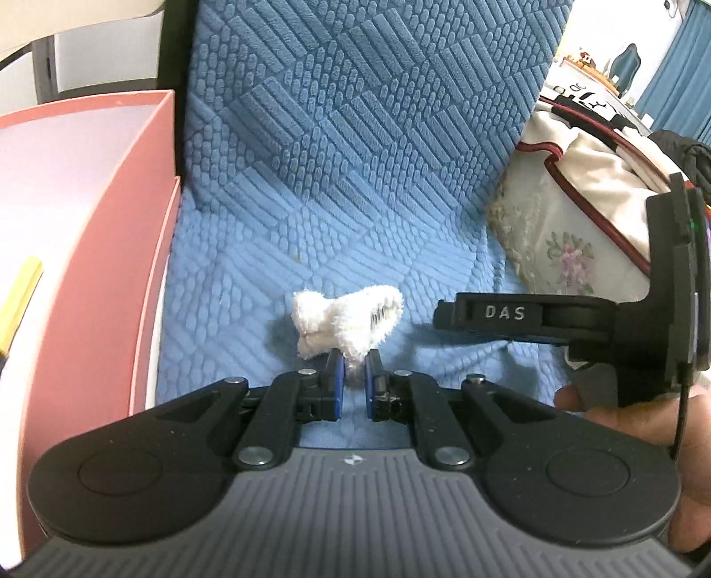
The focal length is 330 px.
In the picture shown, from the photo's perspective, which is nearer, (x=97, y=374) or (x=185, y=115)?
(x=97, y=374)

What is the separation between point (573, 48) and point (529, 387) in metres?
2.505

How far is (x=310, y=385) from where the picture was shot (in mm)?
103

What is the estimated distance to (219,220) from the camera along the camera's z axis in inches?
11.24

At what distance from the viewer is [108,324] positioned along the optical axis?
0.124 meters

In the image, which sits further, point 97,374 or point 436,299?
point 436,299

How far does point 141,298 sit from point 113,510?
169 mm

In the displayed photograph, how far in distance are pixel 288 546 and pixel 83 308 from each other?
11.8 centimetres

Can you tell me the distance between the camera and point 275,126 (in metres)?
0.268

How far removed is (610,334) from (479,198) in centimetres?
29.7

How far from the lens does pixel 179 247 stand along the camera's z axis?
9.91 inches

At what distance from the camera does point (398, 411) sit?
0.101 metres

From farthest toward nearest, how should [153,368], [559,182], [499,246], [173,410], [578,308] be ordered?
[499,246] > [559,182] > [153,368] > [578,308] > [173,410]

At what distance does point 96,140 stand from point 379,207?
28.8 centimetres

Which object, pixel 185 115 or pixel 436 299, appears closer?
pixel 185 115

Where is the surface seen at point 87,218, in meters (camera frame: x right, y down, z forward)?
(-0.109, -0.025, 0.101)

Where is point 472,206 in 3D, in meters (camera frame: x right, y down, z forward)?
(0.144, -0.093, 0.392)

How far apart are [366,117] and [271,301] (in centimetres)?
18.8

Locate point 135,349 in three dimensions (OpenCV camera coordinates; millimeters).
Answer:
(-127, 39, 160)

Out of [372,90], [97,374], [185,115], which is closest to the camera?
[97,374]

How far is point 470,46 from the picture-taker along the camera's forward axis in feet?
0.816

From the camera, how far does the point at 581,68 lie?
147.8cm

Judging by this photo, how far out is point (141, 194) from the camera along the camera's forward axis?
16.9 cm
